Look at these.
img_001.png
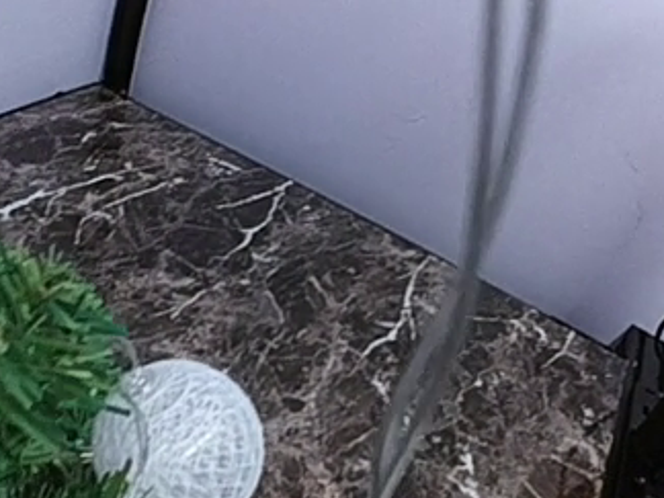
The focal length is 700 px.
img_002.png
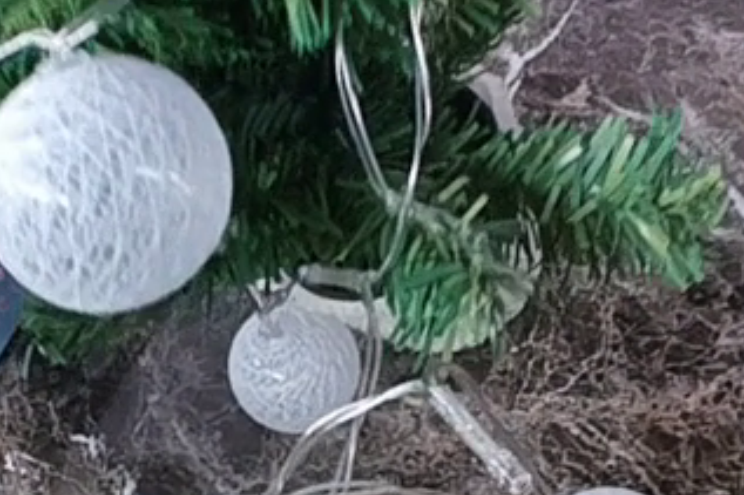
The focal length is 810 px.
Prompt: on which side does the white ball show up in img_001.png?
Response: left

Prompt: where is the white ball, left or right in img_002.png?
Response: left

